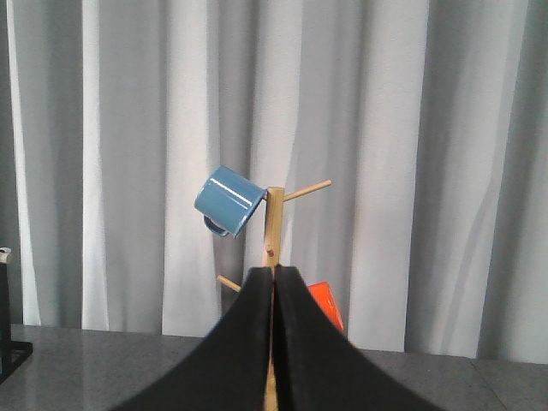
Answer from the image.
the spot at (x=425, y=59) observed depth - 63.8 centimeters
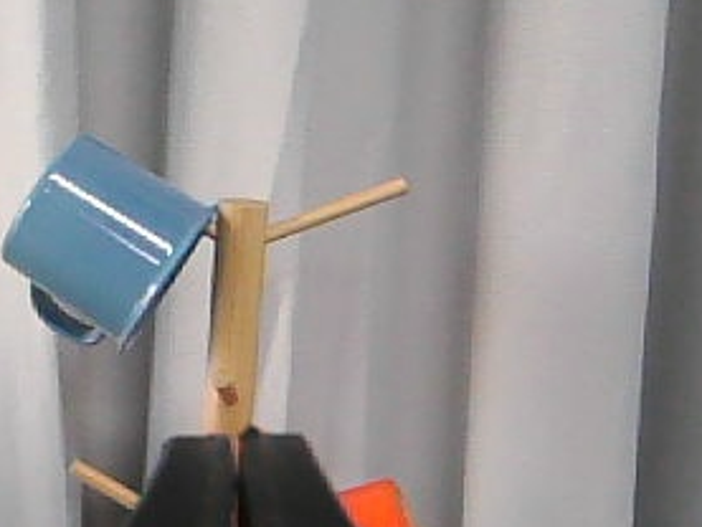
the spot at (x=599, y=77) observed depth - 65.0 centimeters
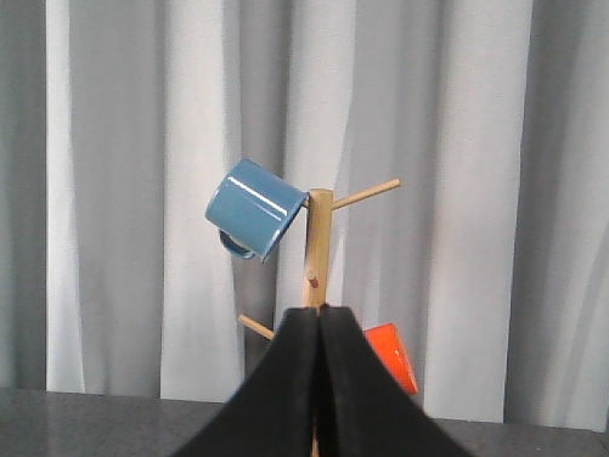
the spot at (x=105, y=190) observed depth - 68.9 centimeters
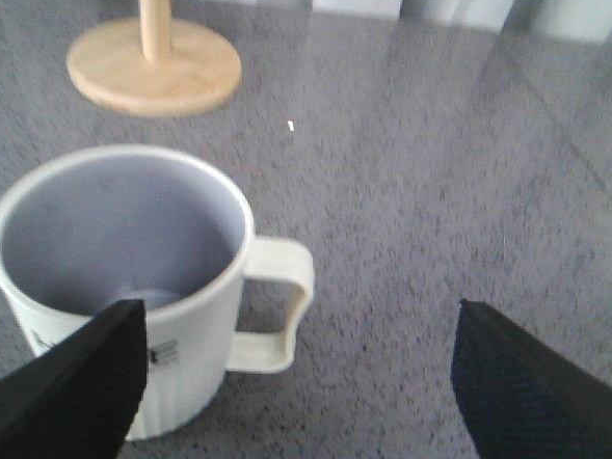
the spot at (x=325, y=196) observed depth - 33.6 centimeters
